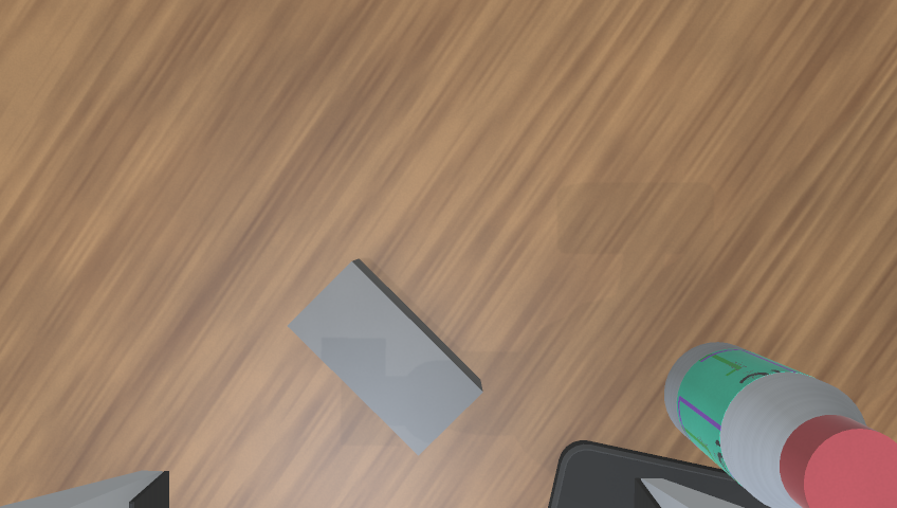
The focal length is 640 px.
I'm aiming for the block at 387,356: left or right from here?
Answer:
Left, no doubt.
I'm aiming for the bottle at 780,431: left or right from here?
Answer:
Right, no doubt.
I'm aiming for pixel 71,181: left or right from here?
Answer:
Left, no doubt.
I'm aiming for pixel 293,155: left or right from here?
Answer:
Left, no doubt.
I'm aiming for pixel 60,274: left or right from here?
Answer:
Left, no doubt.
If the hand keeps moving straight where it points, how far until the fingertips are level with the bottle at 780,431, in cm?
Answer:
That'd be 4.6 cm.
